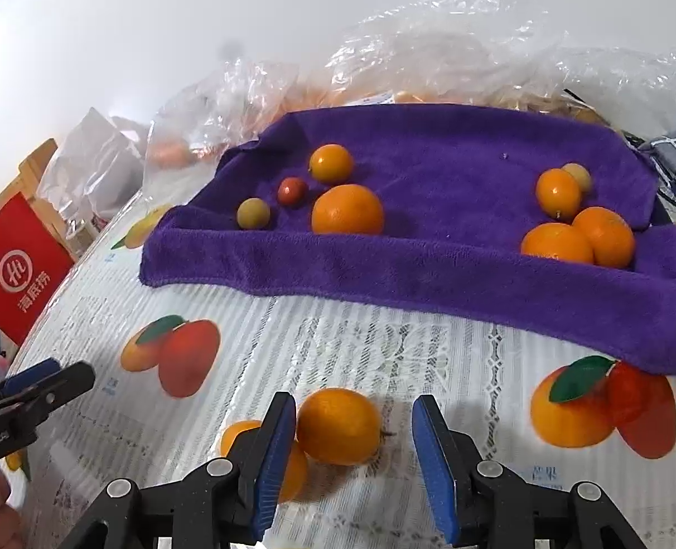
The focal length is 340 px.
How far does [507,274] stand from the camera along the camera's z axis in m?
0.139

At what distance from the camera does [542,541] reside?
8.1 cm

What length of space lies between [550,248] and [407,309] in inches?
3.12

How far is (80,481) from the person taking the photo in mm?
132

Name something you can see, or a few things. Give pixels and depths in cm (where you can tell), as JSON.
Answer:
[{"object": "fruit-print tablecloth", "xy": [666, 508]}, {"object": "purple towel", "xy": [458, 266], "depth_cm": 14.7}, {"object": "orange", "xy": [338, 426], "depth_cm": 11.3}]

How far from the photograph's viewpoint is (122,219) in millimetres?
356

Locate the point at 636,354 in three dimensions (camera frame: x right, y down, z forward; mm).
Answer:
(142, 33, 115)

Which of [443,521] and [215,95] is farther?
[215,95]

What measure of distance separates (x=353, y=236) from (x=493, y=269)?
0.067 metres

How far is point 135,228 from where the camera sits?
32.3 centimetres

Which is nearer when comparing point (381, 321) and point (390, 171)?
point (381, 321)

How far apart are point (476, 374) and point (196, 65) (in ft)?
1.865

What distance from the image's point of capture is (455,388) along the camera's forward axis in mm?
138

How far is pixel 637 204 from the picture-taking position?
16.4cm

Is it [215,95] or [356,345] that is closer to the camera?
[356,345]

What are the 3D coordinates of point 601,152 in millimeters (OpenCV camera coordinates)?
(223, -114, 220)

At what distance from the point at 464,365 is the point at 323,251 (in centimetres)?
8.7

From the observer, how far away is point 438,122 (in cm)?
28.8
